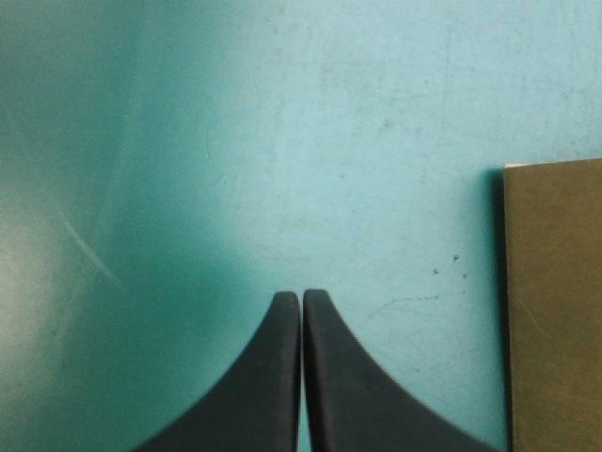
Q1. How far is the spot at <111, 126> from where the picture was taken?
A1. ~0.217 meters

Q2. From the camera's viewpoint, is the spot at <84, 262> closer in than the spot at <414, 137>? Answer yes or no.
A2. yes

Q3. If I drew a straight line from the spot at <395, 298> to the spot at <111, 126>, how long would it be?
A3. ~0.165 meters

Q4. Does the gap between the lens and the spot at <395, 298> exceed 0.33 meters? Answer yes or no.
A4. no

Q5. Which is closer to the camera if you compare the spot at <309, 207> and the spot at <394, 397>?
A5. the spot at <394, 397>

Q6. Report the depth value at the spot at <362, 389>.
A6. ~0.074 meters

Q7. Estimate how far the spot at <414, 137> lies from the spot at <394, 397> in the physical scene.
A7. ~0.200 meters

